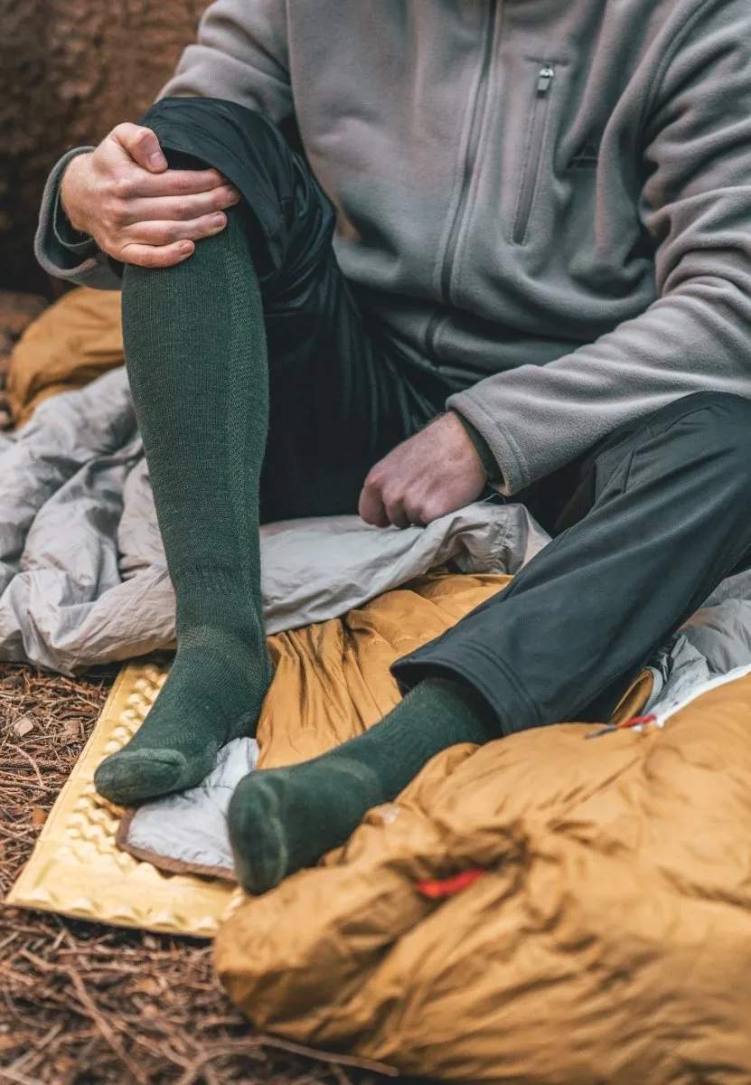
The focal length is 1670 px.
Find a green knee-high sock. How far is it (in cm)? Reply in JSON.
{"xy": [200, 503], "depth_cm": 116.9}
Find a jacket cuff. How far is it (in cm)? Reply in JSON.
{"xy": [68, 240], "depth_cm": 133.8}
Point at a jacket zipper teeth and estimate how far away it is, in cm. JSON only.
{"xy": [533, 153], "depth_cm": 134.5}
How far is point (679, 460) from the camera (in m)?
1.153
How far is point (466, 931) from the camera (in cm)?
96.1
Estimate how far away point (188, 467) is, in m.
1.168
